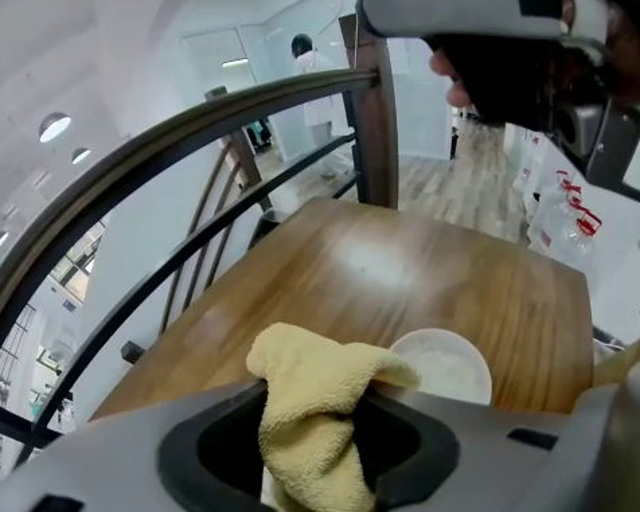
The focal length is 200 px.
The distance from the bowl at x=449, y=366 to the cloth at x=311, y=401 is 15.7 cm.
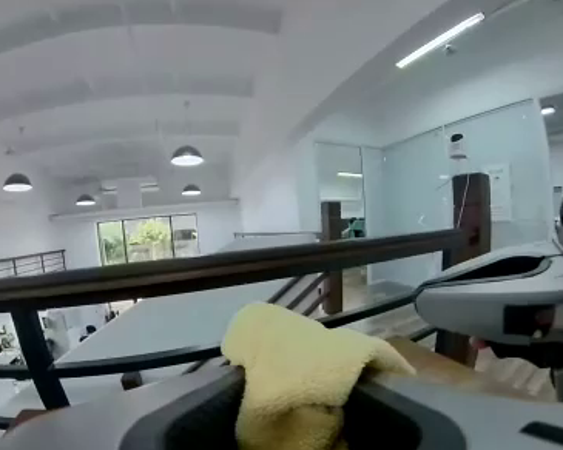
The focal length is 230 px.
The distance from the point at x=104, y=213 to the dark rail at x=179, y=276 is 537.4 cm.
